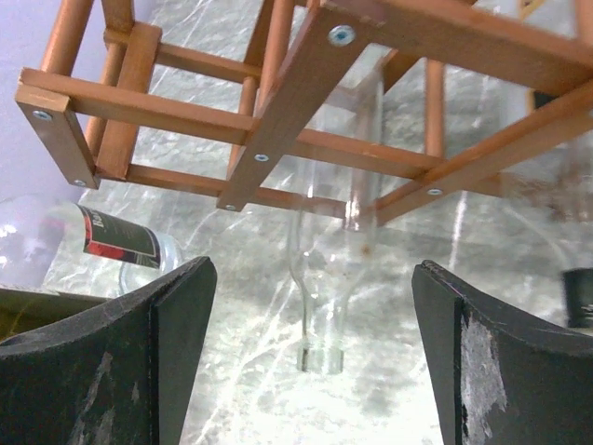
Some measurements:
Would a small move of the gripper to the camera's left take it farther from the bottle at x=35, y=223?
no
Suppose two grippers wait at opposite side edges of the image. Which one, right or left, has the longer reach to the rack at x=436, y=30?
left
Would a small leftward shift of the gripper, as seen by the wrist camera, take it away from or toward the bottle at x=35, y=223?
toward
